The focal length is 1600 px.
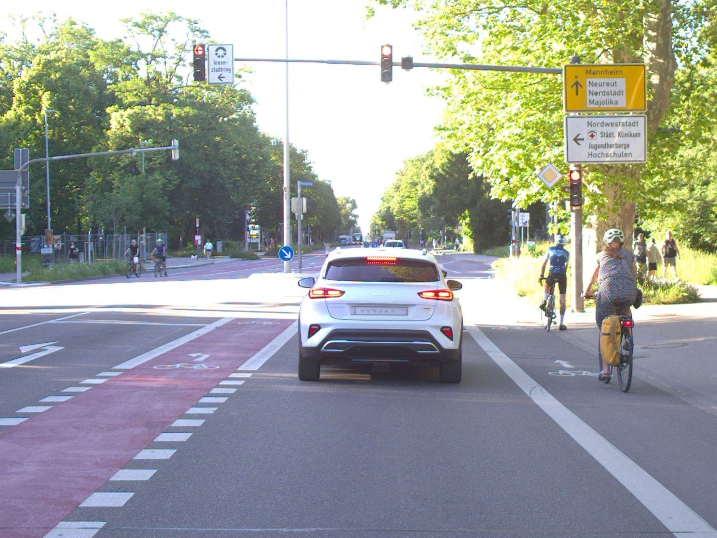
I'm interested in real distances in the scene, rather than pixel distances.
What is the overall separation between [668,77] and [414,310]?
73.0ft

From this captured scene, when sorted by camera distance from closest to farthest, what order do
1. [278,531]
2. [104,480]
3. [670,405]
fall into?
[278,531]
[104,480]
[670,405]

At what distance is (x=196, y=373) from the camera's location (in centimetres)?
1850

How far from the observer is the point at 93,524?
870cm

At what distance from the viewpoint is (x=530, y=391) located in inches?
666

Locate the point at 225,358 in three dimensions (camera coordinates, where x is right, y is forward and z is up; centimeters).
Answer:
(-174, 2092, -116)

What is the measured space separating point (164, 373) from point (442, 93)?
2174cm

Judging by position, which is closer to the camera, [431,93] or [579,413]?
[579,413]

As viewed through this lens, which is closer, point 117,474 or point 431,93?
point 117,474

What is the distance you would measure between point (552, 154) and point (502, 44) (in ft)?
16.4

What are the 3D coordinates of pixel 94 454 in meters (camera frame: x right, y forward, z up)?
(-1.88, 11.39, -1.31)

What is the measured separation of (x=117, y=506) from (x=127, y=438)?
3089mm

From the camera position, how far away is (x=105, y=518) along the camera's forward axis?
28.8 feet

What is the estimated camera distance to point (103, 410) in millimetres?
14471

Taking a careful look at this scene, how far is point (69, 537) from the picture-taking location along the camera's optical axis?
8.30m

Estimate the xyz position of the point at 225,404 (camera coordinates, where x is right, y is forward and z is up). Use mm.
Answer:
(-1257, 15072, -1263)

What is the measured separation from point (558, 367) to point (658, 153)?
51.3 ft

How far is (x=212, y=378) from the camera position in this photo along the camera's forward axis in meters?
17.9

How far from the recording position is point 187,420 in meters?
13.6

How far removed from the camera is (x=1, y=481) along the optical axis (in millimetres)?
10198

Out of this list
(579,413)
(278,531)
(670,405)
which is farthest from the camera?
(670,405)

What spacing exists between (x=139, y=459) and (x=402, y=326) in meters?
6.13

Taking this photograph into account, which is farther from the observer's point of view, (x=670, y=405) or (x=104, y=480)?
(x=670, y=405)
